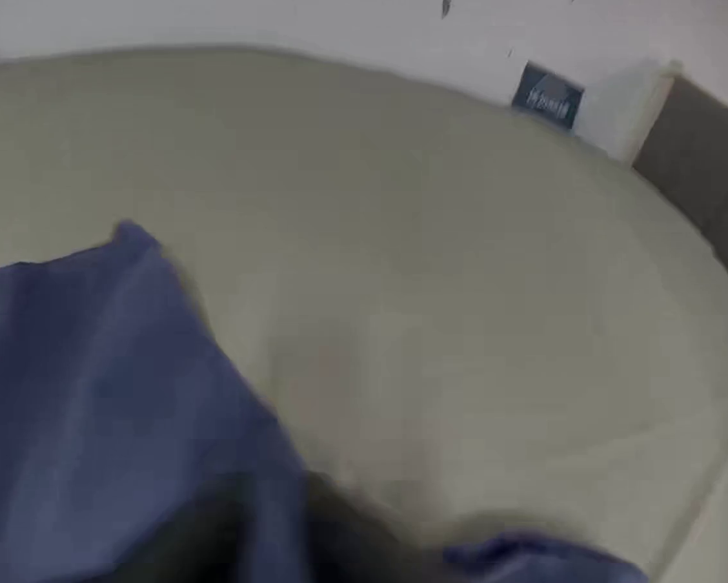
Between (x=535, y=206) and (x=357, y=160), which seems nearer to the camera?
(x=357, y=160)

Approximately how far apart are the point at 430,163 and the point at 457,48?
1.766 ft

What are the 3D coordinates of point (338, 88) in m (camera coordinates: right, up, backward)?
(-0.026, 0.316, -0.520)

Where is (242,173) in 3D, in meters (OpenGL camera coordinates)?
(-0.098, 0.101, -0.287)

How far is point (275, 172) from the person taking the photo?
0.30 metres

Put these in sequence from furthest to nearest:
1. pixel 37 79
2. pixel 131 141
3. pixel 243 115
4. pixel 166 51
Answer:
1. pixel 166 51
2. pixel 37 79
3. pixel 243 115
4. pixel 131 141

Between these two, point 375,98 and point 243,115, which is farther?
point 375,98

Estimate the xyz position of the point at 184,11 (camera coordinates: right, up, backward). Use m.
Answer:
(-0.357, 0.650, -0.608)

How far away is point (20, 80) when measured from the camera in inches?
16.04

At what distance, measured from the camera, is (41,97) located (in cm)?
34.9

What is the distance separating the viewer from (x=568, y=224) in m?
0.39

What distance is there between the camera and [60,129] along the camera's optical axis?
0.944 feet

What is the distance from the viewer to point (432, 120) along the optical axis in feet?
1.66

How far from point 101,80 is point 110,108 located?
16.4 cm

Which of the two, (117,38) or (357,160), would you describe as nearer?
(357,160)

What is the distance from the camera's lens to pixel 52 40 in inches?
22.38

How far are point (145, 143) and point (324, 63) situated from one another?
491 mm

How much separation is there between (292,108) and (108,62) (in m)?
0.45

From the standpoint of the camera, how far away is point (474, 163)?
0.42 m

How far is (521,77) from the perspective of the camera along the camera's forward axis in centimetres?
74.6

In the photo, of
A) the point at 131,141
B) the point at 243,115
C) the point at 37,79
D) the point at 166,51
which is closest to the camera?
the point at 131,141

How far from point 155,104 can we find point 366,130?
25.8 cm

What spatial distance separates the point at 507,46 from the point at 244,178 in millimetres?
763
